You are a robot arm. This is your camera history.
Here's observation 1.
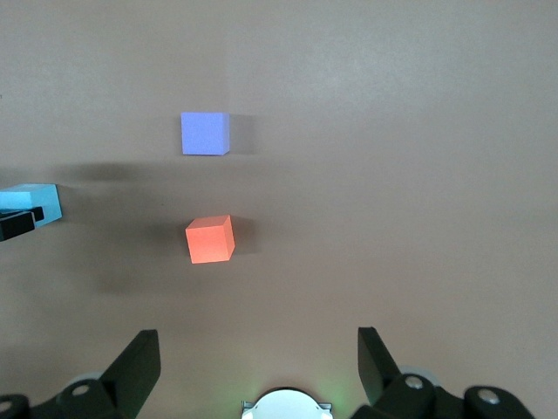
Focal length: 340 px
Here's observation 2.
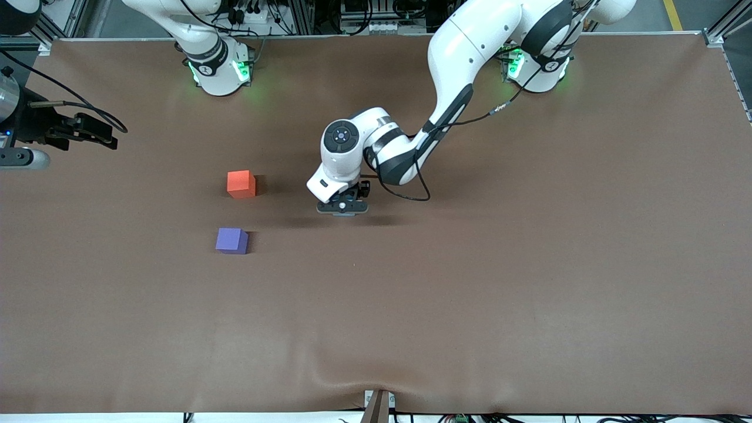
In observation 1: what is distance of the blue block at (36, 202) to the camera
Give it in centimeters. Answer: 54.4 centimeters.
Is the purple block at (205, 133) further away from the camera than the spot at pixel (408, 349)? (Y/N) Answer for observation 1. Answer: N.
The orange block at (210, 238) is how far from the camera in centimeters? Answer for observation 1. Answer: 55.1 centimeters.
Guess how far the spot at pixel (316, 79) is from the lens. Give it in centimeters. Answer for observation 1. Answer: 53.0 centimeters.
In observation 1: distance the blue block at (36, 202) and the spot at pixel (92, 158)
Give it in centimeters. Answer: 11.1 centimeters.
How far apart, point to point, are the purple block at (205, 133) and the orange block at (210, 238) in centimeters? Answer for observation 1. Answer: 16.7 centimeters.
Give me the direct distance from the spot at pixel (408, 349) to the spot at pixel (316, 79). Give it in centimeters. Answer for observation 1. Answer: 54.1 centimeters.
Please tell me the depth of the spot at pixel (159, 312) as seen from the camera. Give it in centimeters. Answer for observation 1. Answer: 66.2 centimeters.
